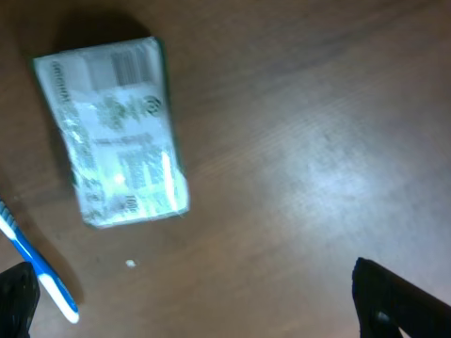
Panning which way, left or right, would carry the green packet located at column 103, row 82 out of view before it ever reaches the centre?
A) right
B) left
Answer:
A
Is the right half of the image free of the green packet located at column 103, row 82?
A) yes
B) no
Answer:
A
